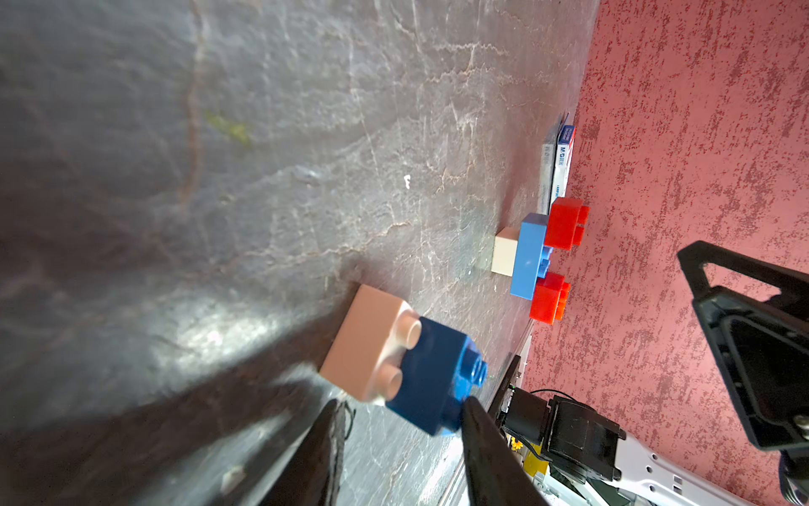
Operator: Should the TCP slide left or right to align with the white base brick? Answer in a sentence.
Robot: For the white base brick, it's right.
